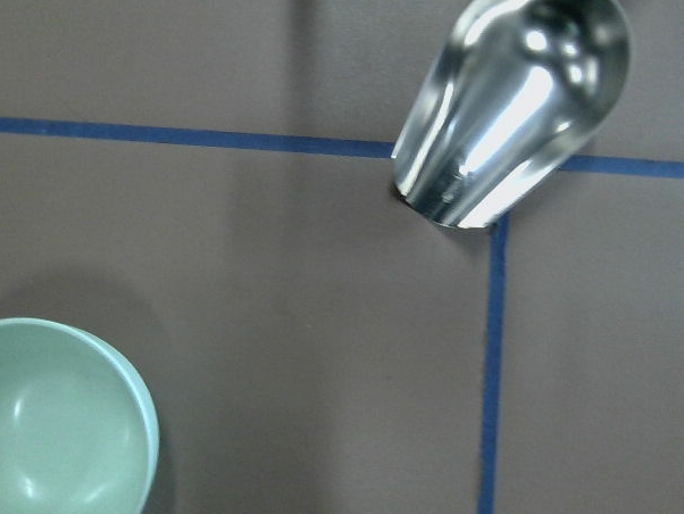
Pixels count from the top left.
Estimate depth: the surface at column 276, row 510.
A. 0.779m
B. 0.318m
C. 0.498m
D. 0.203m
B
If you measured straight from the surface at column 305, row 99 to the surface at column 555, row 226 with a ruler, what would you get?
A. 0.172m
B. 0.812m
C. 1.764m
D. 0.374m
A
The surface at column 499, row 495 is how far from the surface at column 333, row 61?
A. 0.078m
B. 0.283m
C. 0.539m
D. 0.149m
B
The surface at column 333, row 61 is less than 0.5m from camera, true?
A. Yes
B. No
A
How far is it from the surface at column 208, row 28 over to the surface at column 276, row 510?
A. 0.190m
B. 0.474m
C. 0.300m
C
